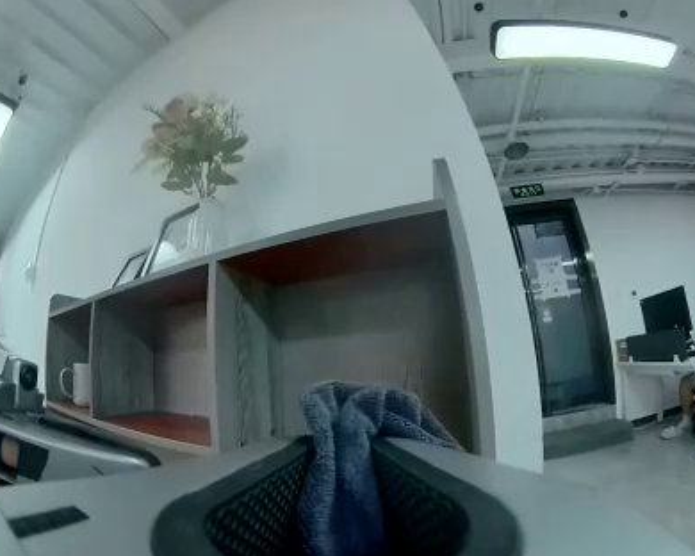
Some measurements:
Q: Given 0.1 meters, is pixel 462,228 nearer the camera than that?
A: No
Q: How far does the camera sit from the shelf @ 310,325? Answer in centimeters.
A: 37.3 centimeters
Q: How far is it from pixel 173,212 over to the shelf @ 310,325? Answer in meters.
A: 0.449 meters
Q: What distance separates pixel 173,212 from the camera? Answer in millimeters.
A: 555 millimeters
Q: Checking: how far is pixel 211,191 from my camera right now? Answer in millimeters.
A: 419 millimeters
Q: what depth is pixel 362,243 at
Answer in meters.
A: 0.283 meters
